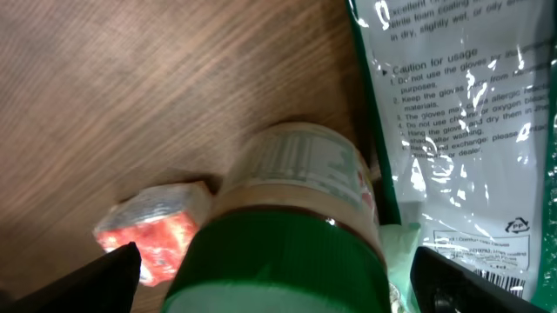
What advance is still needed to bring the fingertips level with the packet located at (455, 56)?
2.4 centimetres
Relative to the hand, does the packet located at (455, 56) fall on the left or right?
right
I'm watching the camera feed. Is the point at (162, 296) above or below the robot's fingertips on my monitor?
below
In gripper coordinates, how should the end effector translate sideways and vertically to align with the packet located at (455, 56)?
right 5.8 centimetres, up 6.3 centimetres
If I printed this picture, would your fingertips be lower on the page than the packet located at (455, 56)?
yes
